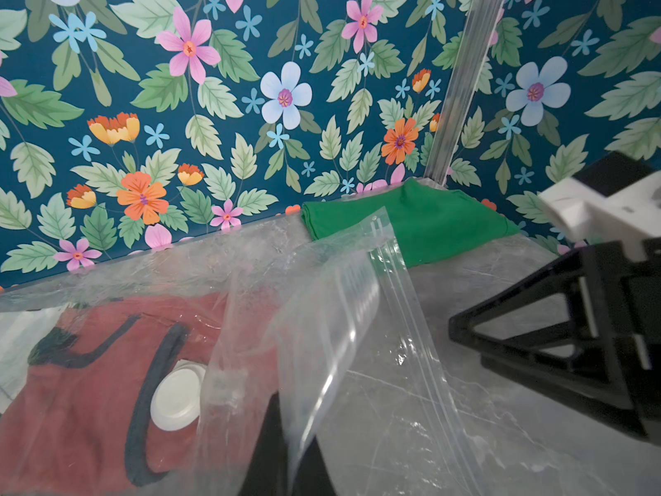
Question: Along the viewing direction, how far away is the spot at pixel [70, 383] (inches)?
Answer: 10

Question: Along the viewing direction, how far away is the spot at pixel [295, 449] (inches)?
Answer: 3

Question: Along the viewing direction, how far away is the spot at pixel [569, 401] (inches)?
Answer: 6

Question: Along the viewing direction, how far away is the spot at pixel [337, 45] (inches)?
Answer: 16

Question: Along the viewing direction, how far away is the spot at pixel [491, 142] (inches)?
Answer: 21

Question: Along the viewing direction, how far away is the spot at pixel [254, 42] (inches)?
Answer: 14

